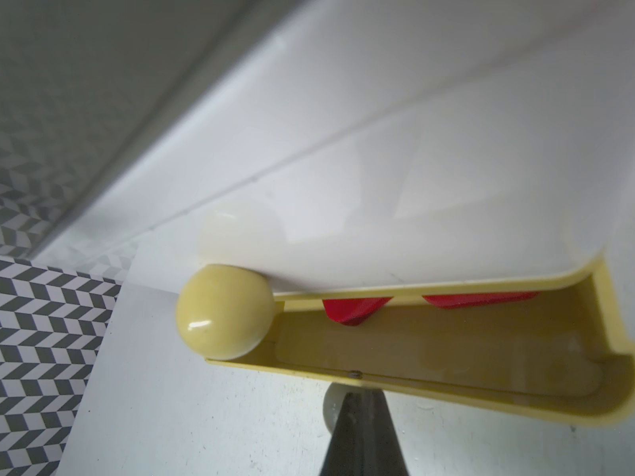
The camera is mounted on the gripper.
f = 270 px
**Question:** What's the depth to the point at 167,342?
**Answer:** 334 millimeters.

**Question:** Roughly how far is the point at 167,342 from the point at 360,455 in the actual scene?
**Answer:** 340 millimeters.

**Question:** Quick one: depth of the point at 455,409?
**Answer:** 120 millimeters.

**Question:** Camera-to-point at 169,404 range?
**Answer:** 289 millimeters.

